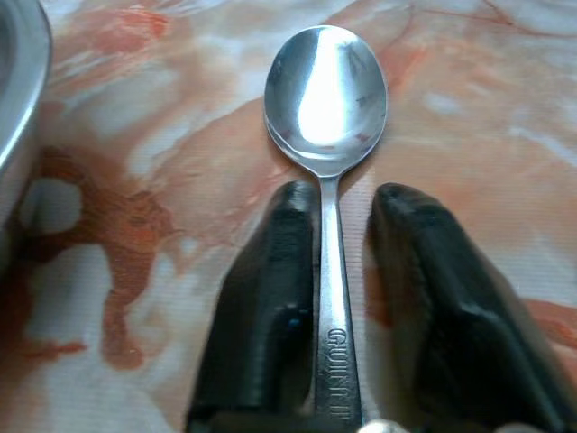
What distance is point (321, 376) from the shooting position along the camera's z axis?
0.255 feet

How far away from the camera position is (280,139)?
11.7 centimetres

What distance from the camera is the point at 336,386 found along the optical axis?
0.08m
